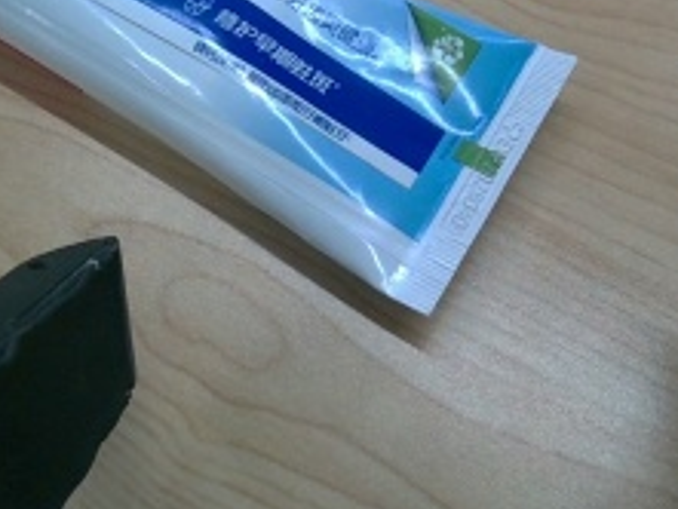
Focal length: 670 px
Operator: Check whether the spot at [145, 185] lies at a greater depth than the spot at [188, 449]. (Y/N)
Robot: Y
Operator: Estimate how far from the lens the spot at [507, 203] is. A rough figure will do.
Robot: ~12 centimetres
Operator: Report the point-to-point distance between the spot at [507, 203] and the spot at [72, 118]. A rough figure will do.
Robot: ~9 centimetres
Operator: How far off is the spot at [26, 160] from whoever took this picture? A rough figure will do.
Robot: ~14 centimetres
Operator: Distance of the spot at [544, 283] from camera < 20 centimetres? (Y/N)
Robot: Y
